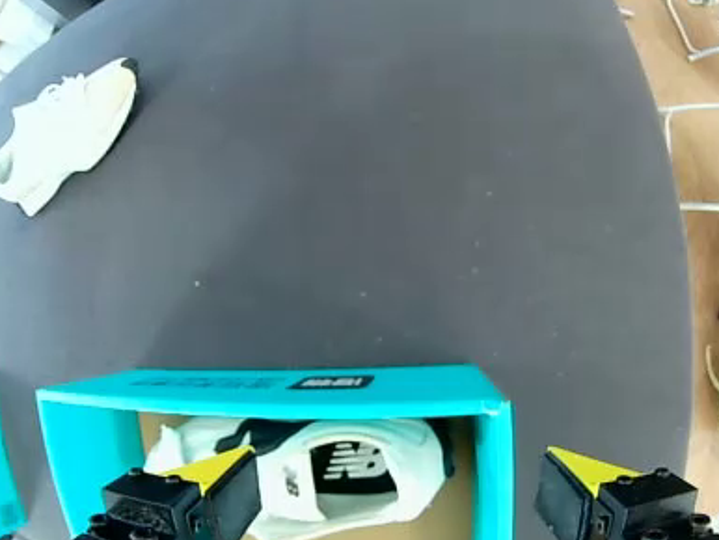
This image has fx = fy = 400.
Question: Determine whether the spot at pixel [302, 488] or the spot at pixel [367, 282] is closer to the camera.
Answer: The spot at pixel [302, 488].

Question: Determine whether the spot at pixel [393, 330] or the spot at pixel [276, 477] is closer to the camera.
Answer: The spot at pixel [276, 477].

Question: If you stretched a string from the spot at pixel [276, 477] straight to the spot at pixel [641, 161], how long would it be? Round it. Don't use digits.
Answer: Forty-three centimetres.

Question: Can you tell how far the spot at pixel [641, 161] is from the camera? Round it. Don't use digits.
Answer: Thirty-one centimetres.

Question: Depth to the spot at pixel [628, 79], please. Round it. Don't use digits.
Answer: Thirty-two centimetres.

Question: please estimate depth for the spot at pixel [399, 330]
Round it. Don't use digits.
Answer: Thirty-four centimetres.

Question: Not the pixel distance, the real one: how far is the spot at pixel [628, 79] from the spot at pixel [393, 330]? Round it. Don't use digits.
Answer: Thirty-eight centimetres.

